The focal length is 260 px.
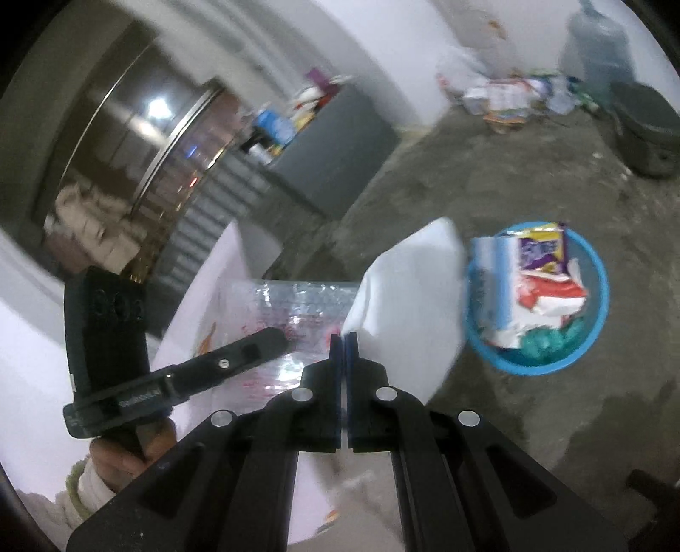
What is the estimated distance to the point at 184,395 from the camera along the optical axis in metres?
0.098

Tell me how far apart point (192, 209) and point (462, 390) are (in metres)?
2.484

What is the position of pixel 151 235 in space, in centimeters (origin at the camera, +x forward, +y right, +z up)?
(196.2, -186.2, 42.5)

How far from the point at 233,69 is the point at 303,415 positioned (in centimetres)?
141.7

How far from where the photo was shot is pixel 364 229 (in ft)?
3.343

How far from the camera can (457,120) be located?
3.073 ft

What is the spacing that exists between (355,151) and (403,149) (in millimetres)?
237

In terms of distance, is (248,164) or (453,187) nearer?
(453,187)

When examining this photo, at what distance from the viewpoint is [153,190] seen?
177.8cm

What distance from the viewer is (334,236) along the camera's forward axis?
113.5cm

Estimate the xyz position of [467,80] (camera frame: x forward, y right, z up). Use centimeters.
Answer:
(82.7, 54.2, 90.2)

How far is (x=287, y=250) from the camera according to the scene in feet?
4.543

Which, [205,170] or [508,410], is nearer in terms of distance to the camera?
[508,410]

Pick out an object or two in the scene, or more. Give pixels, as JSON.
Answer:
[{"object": "white bag", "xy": [408, 306]}, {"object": "blue basket", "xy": [595, 297]}]

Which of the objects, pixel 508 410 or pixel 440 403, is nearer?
pixel 508 410

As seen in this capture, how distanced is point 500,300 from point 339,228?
0.880 meters

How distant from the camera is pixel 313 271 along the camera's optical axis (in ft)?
3.681

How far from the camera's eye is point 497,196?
663mm
